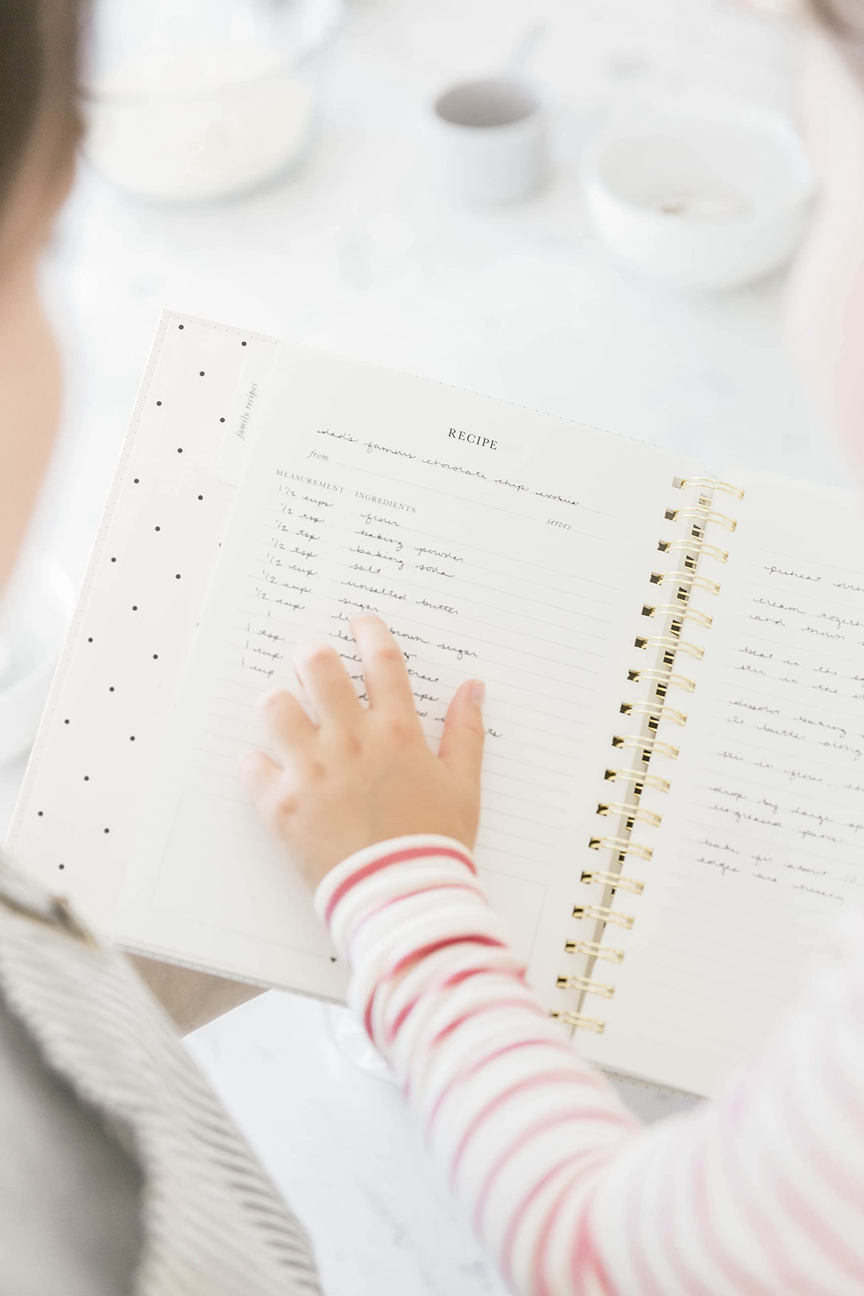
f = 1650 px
Ignore everything else; how wide is the spiral wire coil seen at (645, 741)? Report lengths in mm. A rough figure will do. Return JSON.
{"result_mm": 23}
What's the span of the spiral wire coil seen at (645, 741) along its longest direction? Report lengths in mm. A rough figure will do. Return JSON.
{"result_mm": 204}
In the real world, how wide is the lined notebook page seen at (452, 600)? Report lengths in mm. A rough figure will do. Return JSON.
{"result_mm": 160}
How wide do my fingers need to spread to hold the small white bowl seen at (698, 191)? Report lengths in mm. A rough figure will do. Return JSON.
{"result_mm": 108}
Estimate, in the real 3D scene, the distance from the spiral wire coil seen at (645, 741) to the small white bowl seen at (698, 191). Report lengths in mm. A rough figure will do. Return JSON.
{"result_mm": 339}
Which object lies further away from the lens, the spiral wire coil seen at (645, 741) or the small white bowl seen at (698, 191)? Return JSON.
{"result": "small white bowl"}
I'd like the real length of the lined notebook page seen at (452, 600), please. Report lengths in mm. A rough figure will do. Return JSON.
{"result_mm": 233}
